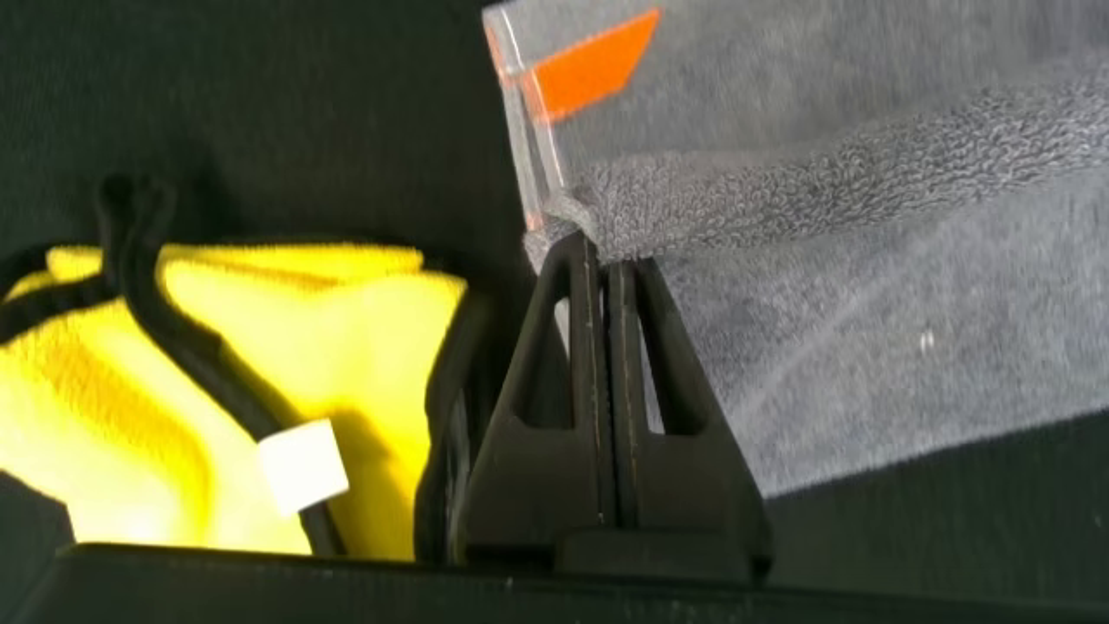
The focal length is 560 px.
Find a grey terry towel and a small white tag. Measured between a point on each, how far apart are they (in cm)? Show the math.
Grey terry towel: at (884, 253), depth ≈ 19.0 cm
Small white tag: at (298, 451), depth ≈ 17.3 cm
Difference across the image ≈ 20.2 cm
Depth difference = 19.0 - 17.3 = 1.7 cm
Straight-line distance = √(difference across the image² + depth difference²) = √(20.2² + 1.7²) = 20.3 cm
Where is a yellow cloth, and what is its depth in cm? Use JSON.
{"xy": [330, 314], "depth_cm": 17.3}
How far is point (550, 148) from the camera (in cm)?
19.2
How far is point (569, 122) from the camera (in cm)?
19.1
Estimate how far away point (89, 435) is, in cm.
15.8
